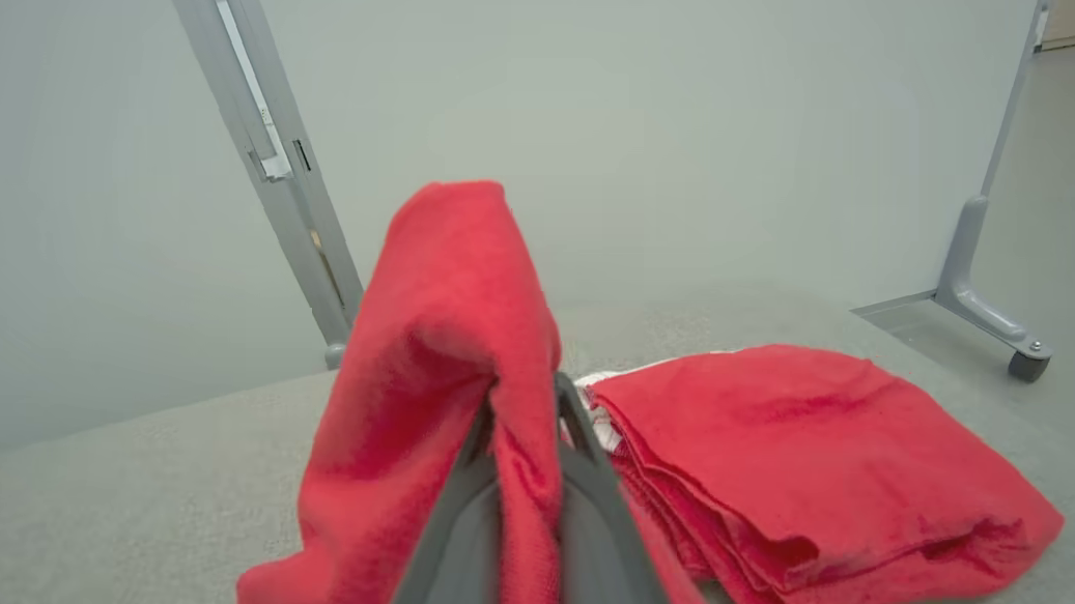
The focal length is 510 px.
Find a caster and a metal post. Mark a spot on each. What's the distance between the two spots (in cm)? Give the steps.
Caster: pixel (1026, 364), depth ≈ 78.7 cm
Metal post: pixel (282, 184), depth ≈ 61.2 cm
Gap across the image ≈ 112.7 cm
Depth gap = 78.7 - 61.2 = 17.5 cm
Distance = √(gap across the image² + depth gap²) = √(112.7² + 17.5²) = 114.1 cm
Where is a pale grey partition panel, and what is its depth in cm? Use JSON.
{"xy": [677, 131], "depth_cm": 66.3}
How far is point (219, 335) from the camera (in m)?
0.692
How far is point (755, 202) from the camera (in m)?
0.735
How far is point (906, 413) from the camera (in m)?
0.214
